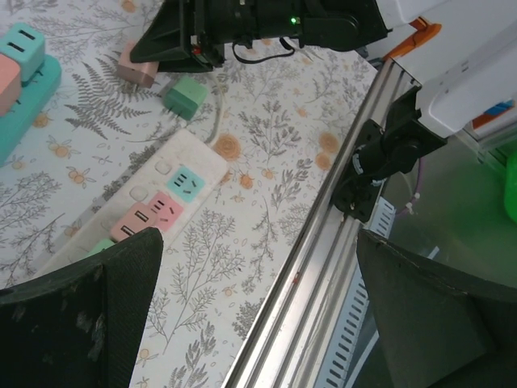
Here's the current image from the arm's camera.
**Vertically in the image, from the white power strip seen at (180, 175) to the teal plug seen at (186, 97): up or down?**
up

**In the robot's view, is the teal plug narrower than 70 mm? Write 1 for yes and 0 for no.**
1

